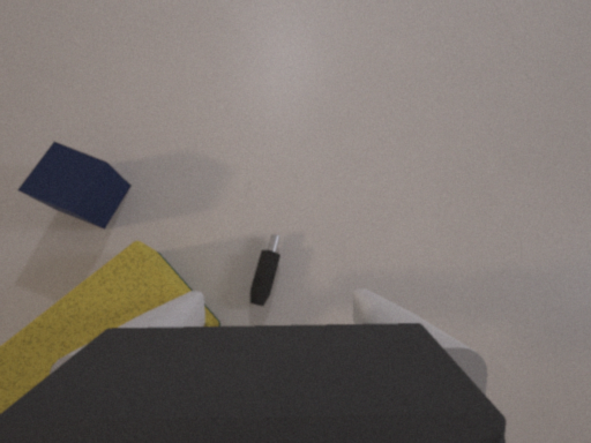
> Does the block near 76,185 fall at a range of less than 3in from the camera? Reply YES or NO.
NO
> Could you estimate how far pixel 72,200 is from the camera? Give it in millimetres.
148mm
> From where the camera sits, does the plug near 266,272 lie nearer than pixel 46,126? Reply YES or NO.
YES
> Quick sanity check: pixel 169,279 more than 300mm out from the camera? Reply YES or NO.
NO
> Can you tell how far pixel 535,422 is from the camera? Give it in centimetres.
16.4cm
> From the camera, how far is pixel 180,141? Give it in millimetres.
195mm
